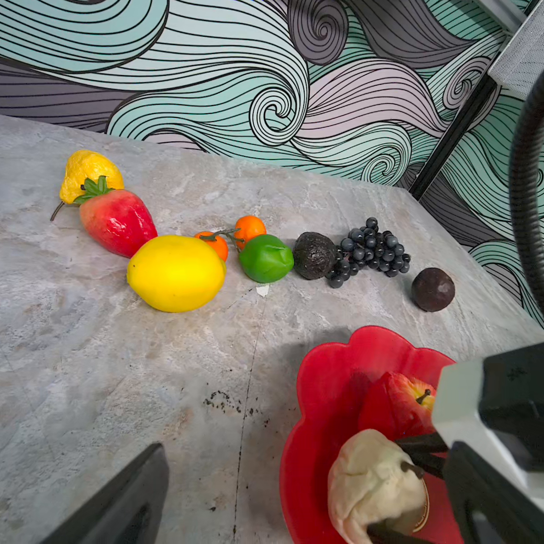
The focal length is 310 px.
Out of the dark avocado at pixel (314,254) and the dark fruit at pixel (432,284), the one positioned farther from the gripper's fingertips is the dark fruit.
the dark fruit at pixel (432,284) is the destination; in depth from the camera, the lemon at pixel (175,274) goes farther
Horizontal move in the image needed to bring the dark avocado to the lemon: left.
